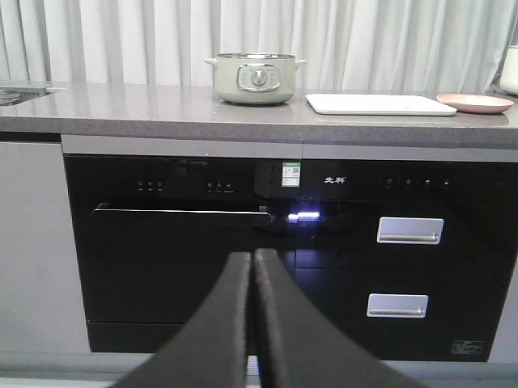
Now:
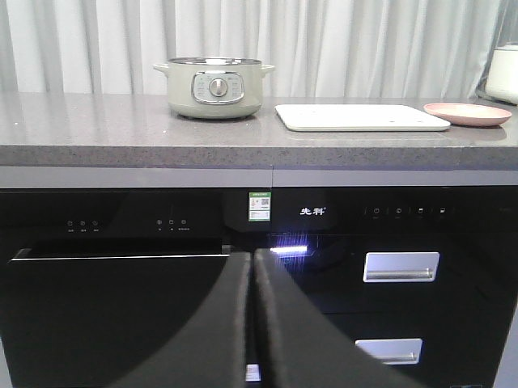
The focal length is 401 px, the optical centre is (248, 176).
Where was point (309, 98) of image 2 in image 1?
[336, 89]
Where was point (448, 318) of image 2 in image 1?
[452, 278]
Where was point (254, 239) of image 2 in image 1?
[286, 202]
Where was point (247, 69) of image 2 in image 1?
[283, 63]
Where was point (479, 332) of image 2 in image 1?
[480, 293]
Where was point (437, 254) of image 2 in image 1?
[442, 220]
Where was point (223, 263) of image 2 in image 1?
[260, 221]
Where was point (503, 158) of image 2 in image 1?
[498, 138]
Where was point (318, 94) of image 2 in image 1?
[344, 86]
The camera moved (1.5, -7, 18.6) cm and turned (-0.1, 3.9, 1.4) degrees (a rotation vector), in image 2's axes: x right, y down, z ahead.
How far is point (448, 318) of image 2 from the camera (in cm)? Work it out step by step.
In image 1: (452, 278)
Lens distortion: small
With the camera's turn undone = (452, 278) rotated by (0.1, -3.9, -1.4) degrees = (421, 270)
Shift in y = 270 − 318 = -48 px
Pixels from centre = 270 − 176 = 94 px
Depth = (focal length × move down − pixels from centre × move ahead) / shift = (401 × (-7) − 94 × 18.6) / (-48) = (-2807 − 1748.4) / (-48) = -4555.4 / (-48) = 94.9 cm
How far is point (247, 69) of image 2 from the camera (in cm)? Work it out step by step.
In image 1: (283, 63)
Lens distortion: small
With the camera's turn undone = (283, 63) rotated by (0.1, -3.9, -1.4) degrees = (253, 62)
Shift in y = 62 − 69 = -7 px, too small to triangulate
Depth ≈ 93.0 cm
